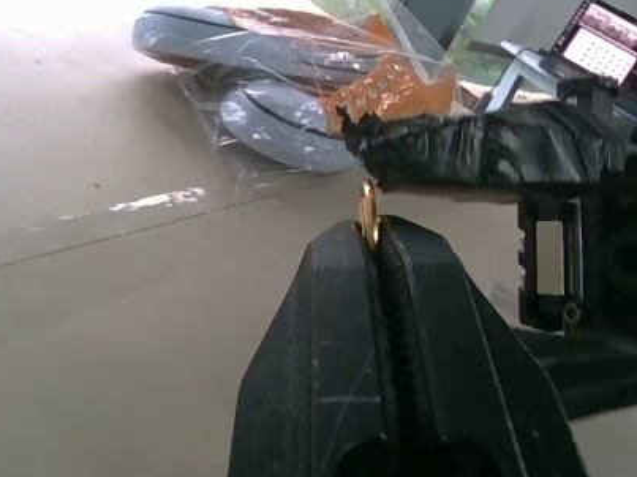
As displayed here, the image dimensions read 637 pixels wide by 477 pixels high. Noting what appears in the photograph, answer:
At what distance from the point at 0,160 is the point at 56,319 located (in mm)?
99

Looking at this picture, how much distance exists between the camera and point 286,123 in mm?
365

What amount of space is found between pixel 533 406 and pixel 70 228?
0.786 ft

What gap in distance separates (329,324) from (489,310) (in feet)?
0.062

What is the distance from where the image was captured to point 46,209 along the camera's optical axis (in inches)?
10.48

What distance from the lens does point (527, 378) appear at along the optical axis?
0.212 feet

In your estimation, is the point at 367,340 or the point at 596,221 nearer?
the point at 367,340

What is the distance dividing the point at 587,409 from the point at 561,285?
0.029m

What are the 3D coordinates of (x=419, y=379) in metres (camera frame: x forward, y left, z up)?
(0.064, -0.010, -0.014)

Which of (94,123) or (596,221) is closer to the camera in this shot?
(596,221)

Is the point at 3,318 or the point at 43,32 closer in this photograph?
the point at 3,318

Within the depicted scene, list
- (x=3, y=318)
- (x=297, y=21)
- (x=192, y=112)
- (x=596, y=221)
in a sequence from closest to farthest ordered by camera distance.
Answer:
1. (x=596, y=221)
2. (x=3, y=318)
3. (x=192, y=112)
4. (x=297, y=21)

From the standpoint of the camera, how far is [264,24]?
1.502ft

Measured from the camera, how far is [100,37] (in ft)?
1.411

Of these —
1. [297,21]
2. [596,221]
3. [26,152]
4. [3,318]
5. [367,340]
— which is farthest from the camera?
[297,21]

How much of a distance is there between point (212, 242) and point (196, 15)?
203 millimetres

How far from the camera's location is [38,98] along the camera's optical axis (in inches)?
13.20

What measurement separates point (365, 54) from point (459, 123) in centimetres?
37.1

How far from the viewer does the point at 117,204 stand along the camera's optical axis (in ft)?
0.959

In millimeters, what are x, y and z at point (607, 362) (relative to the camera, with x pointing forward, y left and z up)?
(129, -59, -25)

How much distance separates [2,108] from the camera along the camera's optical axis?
12.28 inches

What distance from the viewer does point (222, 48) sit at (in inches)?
16.00

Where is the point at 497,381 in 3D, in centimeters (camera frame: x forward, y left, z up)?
(6.3, -1.8, -1.4)
